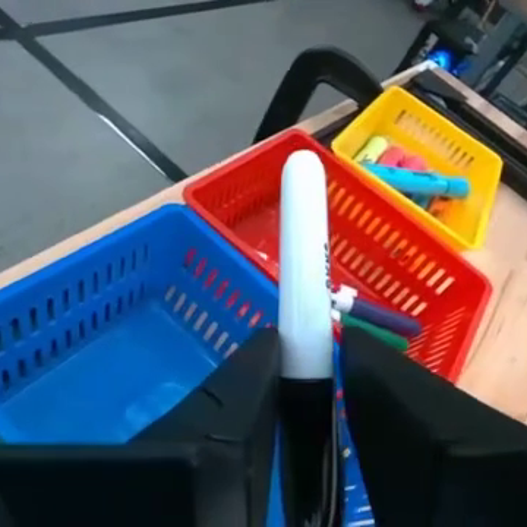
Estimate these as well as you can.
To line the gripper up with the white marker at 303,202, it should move 0.2 cm left and 3.0 cm up.
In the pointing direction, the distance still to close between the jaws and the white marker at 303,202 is 2.0 cm.
